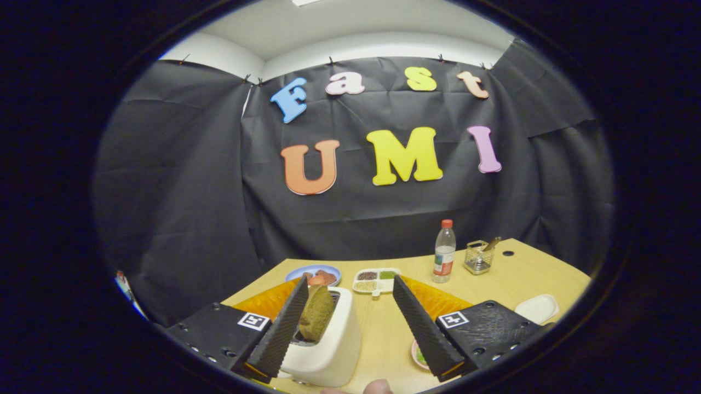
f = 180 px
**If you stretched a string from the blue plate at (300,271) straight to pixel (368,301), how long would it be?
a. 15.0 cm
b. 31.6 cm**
b

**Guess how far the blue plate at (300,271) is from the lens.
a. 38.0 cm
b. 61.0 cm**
b

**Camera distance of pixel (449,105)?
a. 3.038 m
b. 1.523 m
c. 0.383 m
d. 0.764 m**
d

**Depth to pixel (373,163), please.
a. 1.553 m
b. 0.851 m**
b

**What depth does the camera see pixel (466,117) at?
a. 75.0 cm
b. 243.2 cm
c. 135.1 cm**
a

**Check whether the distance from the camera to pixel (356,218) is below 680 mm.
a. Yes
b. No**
b

